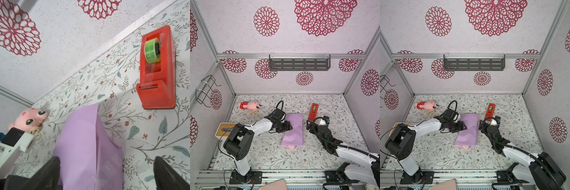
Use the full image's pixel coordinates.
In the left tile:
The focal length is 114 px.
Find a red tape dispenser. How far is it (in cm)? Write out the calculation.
Pixel: (156, 70)
Edge pixels: (155, 29), (155, 109)
Size in pixels = 109 − 29 = 80 px
Physical size ≈ 15.8 cm
Depth = focal length × physical size / size in pixels = 114 × 15.8 / 80 = 22.5 cm
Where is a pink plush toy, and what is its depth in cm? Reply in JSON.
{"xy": [28, 120], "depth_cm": 46.1}
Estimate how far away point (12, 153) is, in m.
0.200
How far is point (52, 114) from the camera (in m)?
0.505
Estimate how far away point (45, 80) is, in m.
0.656
